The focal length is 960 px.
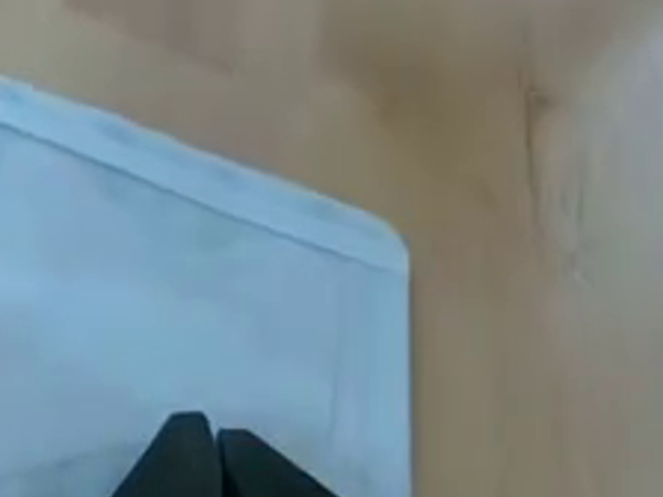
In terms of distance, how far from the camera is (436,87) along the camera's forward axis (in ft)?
0.618

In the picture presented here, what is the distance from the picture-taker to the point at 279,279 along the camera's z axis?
14.3 centimetres

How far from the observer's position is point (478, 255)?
170 millimetres

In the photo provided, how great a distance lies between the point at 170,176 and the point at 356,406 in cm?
4.3

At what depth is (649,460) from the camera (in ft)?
0.546

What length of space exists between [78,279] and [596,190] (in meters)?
0.112

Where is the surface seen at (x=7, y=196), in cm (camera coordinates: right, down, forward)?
(-4.4, -0.7, 12.4)

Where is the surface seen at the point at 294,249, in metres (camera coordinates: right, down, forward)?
(-0.006, 0.000, 0.148)

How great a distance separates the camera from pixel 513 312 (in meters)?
0.168

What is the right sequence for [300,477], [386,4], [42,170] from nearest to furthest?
[300,477]
[42,170]
[386,4]

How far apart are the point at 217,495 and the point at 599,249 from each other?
12.1cm

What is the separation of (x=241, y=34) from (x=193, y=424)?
0.279 ft

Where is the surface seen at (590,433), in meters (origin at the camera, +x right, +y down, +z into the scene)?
(0.040, 0.030, 0.162)

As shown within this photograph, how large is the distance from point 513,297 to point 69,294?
0.080 metres

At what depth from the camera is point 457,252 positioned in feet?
0.551

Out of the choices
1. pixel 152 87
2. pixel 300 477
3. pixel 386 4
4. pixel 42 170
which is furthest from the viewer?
pixel 386 4

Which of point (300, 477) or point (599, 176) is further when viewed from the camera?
point (599, 176)

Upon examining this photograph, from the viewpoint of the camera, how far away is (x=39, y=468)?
107mm

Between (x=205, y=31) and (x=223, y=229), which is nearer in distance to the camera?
(x=223, y=229)

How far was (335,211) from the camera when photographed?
158 mm

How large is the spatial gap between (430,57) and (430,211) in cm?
3.8

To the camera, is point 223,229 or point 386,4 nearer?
point 223,229

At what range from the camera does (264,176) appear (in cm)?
15.3
